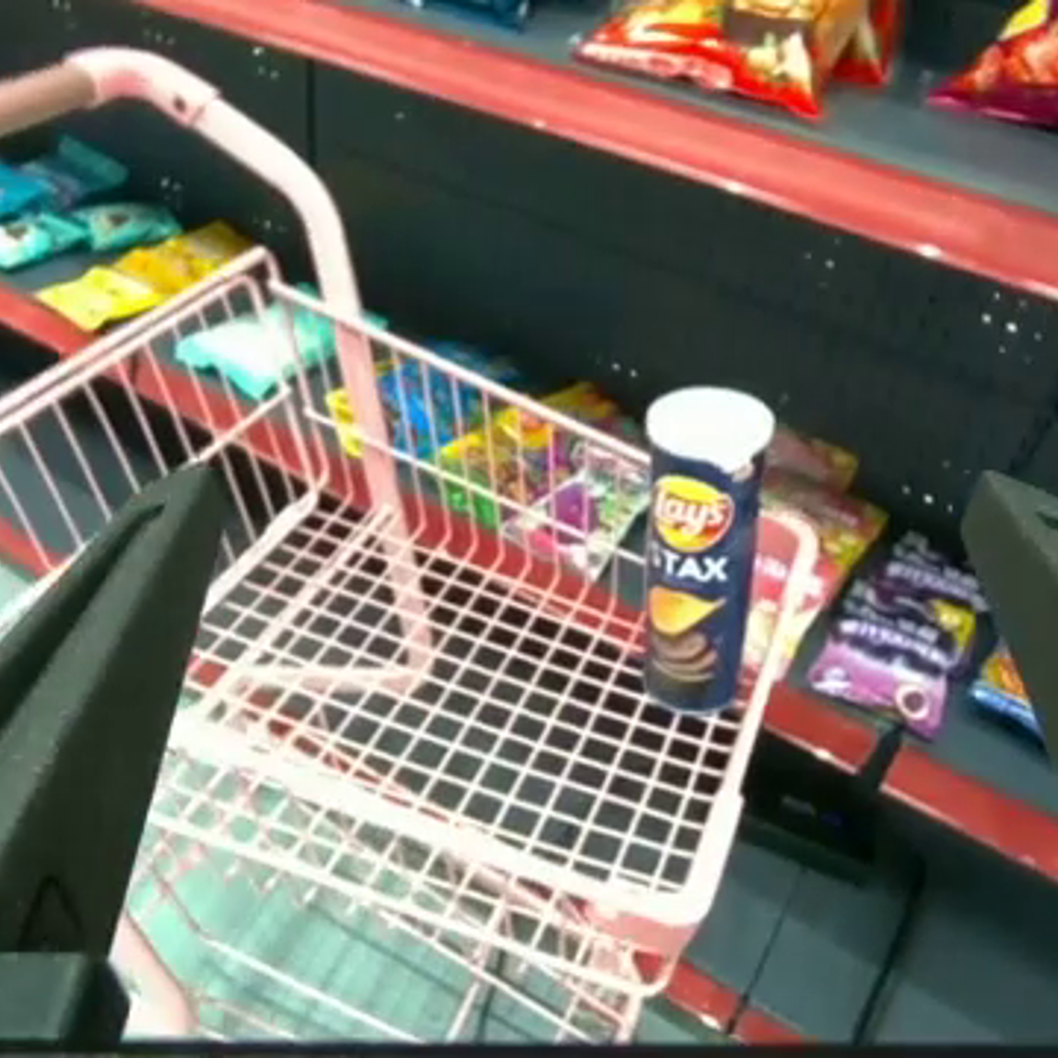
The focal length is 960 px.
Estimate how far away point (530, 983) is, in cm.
105.9
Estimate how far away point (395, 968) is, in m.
1.078
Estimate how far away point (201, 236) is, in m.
1.220
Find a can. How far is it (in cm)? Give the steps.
Position in the image: (700, 559)
Opposite edges: (647, 544), (752, 557)
Size in the image = sqrt((752 - 647)**2 + (557 - 544)**2) = 106 px
Physical size ~ 6.2 cm
Depth = focal length * physical size / size in the image = 960 * 6.2 / 106 = 56.2 cm
